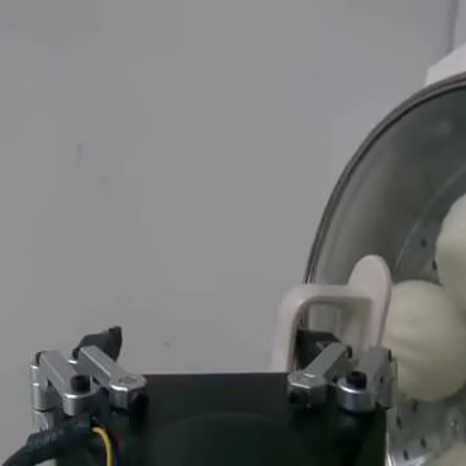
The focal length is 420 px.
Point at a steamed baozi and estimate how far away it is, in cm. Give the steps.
Location: (428, 331)
Edges: (428, 283), (428, 400)
Size in pixels = 400 - 283 = 117 px
True size: about 7.7 cm
Depth = focal length * true size / size in pixels = 420 * 7.7 / 117 = 27.6 cm
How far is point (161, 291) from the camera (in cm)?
53.1
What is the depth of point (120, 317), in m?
0.527
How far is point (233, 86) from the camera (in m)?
0.532
